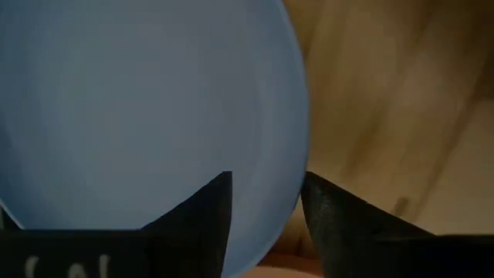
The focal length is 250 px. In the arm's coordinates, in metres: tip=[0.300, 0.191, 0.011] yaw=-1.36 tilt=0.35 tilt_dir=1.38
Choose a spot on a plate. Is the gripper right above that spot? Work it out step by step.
Plate: pixel (153, 93)
Where the gripper would land: (276, 178)
Gap right in the picture ≈ -0.067 m
Gap up in the picture ≈ 0.040 m
Picture right, in the arm's axes = (cos(yaw), sin(yaw)) = (cos(-1.36), sin(-1.36)) = (0.209, -0.978)
Picture up, in the arm's axes = (-sin(yaw), cos(yaw)) = (0.978, 0.209)
Move = gap right · picture right + gap up · picture up = -0.067 · (0.209, -0.978) + 0.040 · (0.978, 0.209) = (0.025, 0.074) m
Target = tip + move = (0.300, 0.191) + (0.025, 0.074) = (0.325, 0.265) m
Distance to move = √(0.025² + 0.074²) = 0.078 m
Lined up (within 0.02 m)? 0.078 ≥ 0.02, so no
